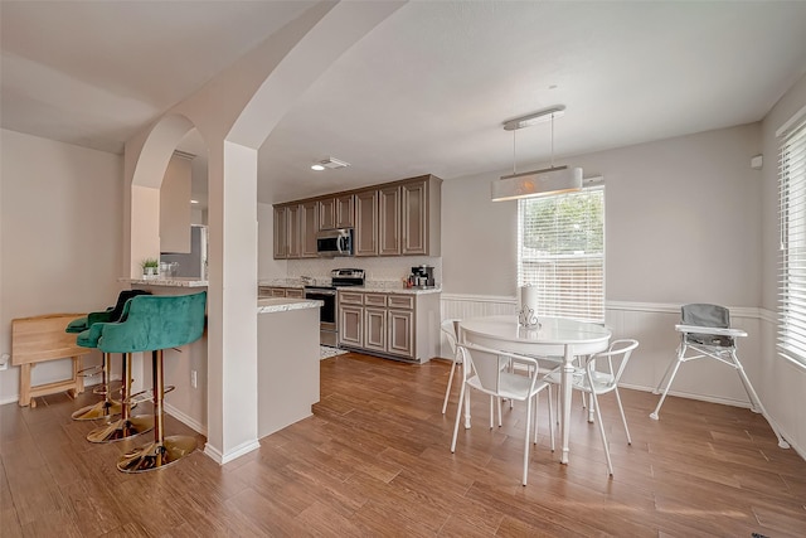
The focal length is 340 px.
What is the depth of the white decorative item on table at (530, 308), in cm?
264.5
